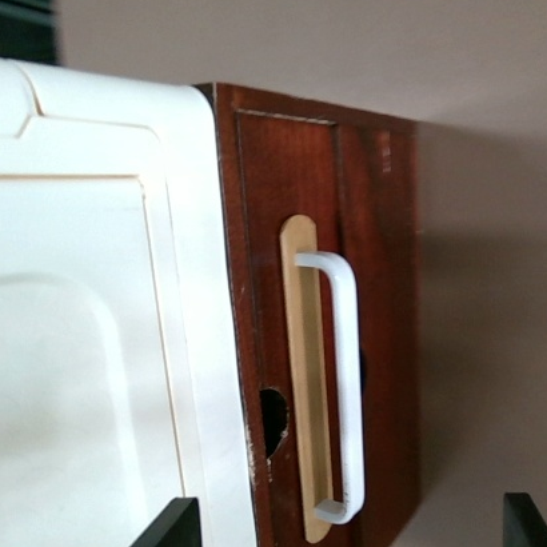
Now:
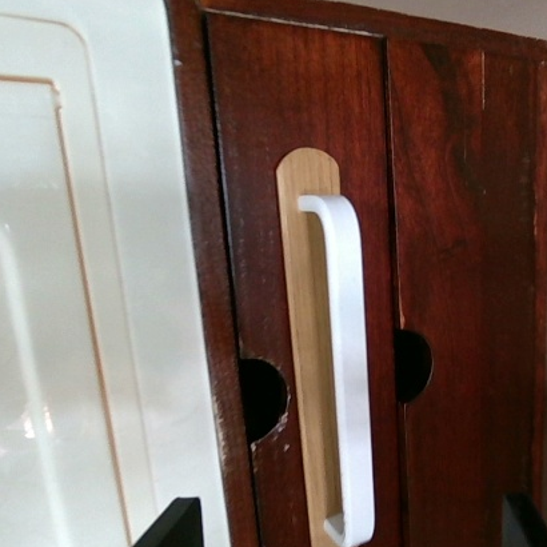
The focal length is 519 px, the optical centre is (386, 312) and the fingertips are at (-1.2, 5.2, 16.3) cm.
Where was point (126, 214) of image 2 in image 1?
[189, 284]
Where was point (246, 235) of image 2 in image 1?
[262, 289]
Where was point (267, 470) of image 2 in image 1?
[277, 478]
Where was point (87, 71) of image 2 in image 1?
[162, 166]
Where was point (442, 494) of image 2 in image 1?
[374, 469]
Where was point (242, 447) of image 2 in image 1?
[263, 463]
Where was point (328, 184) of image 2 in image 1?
[311, 242]
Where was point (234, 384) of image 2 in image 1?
[258, 413]
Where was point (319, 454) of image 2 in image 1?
[310, 457]
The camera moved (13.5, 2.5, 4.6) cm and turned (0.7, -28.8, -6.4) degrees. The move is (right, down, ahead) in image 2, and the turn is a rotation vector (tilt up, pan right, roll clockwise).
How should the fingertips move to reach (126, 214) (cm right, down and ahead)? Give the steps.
In image 1: (189, 284)
Lens distortion: small
Corrected for the turn = (189, 284) rotated by (-0.7, 28.8, 6.4) degrees = (462, 286)
Parallax in x = 462 − 126 = 336 px
Pixels from centre = 462 − 386 = 76 px
Depth = (focal length × move right − pixels from centre × move ahead) / parallax = (519 × 13.5 − 76 × 4.6) / 336 = (7006.5 − 349.6) / 336 = 6656.9 / 336 = 19.8 cm
Right of the camera = (x − centre x) × depth / focal length = (126 − 386) × 19.8 / 519 = -9.9 cm
Down from the camera = (y − centre y) × depth / focal length = (214 − 312) × 19.8 / 519 = -3.7 cm
From the fingertips = (right, down, depth) − fingertips = (-9.9, -3.7, 19.8) − (-1.2, 5.2, 16.3) = (-8.7, -8.9, 3.5) cm
Would closing now pinch that exact spot? no
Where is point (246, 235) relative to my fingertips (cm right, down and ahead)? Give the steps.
In image 1: (262, 289)
Lens distortion: small
Corrected for the turn = (262, 289) rotated by (-0.7, 28.8, 6.4) degrees = (531, 296)
Parallax in x = 531 − 246 = 285 px
Pixels from centre = 531 − 386 = 145 px
Depth = (focal length × move right − pixels from centre × move ahead) / parallax = (519 × 13.5 − 145 × 4.6) / 285 = (7006.5 − 667) / 285 = 6339.5 / 285 = 22.2 cm
Right of the camera = (x − centre x) × depth / focal length = (246 − 386) × 22.2 / 519 = -6.0 cm
Down from the camera = (y − centre y) × depth / focal length = (235 − 312) × 22.2 / 519 = -3.3 cm
From the fingertips = (right, down, depth) − fingertips = (-6.0, -3.3, 22.2) − (-1.2, 5.2, 16.3) = (-4.8, -8.5, 5.9) cm
Would closing now pinch that exact spot? no
